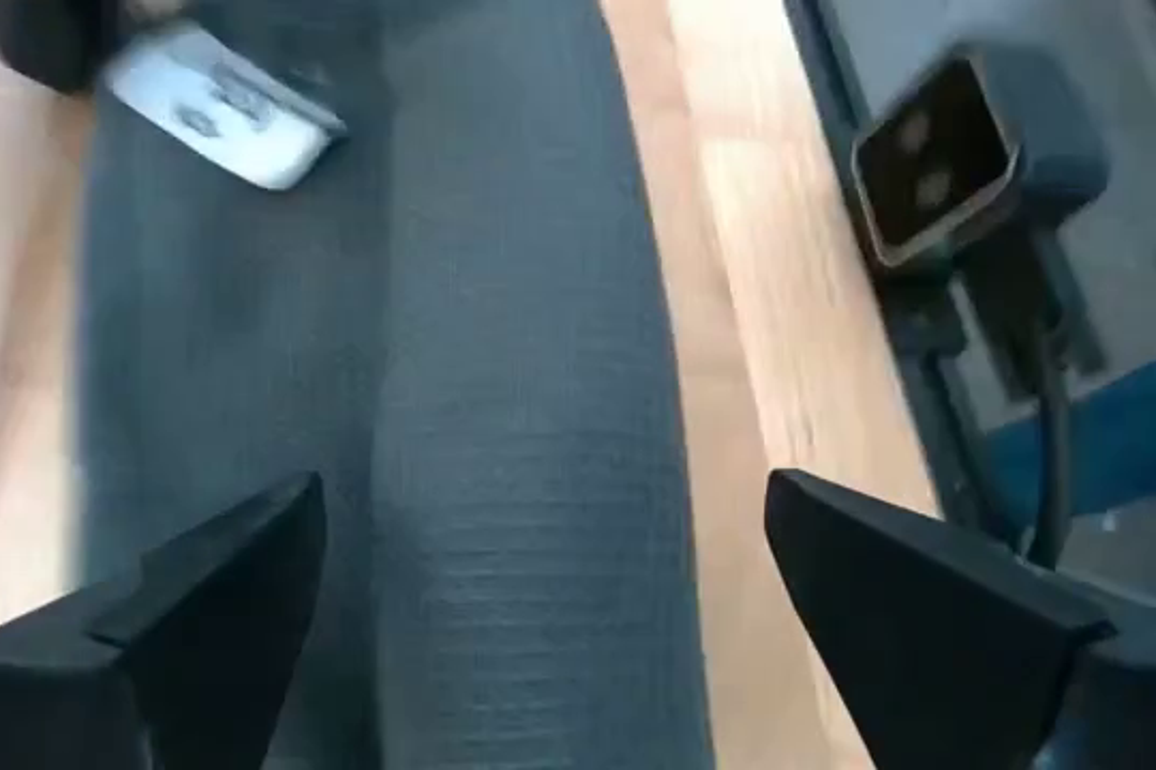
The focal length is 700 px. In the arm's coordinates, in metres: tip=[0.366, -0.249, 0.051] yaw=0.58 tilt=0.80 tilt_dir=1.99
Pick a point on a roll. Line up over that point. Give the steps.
Roll: pixel (516, 428)
Going straight down, the gripper lands at: (524, 532)
Error right in the image ≈ 0.000 m
Error up in the image ≈ 0.019 m
Image right, in the arm's axes = (cos(yaw), sin(yaw)) = (cos(0.58), sin(0.58)) = (0.836, 0.548)
Image up, in the arm's axes = (-sin(yaw), cos(yaw)) = (-0.548, 0.836)
Move = error right * image right + error up * image up = 0.000 * (0.836, 0.548) + 0.019 * (-0.548, 0.836) = (-0.010, 0.016) m
Goal = tip + move = (0.366, -0.249) + (-0.010, 0.016) = (0.356, -0.233) m
Distance to move = sqrt((-0.010)^2 + 0.016^2) = 0.019 m
Lined up to begin with (within 0.02 m)? 0.019 < 0.02, so yes
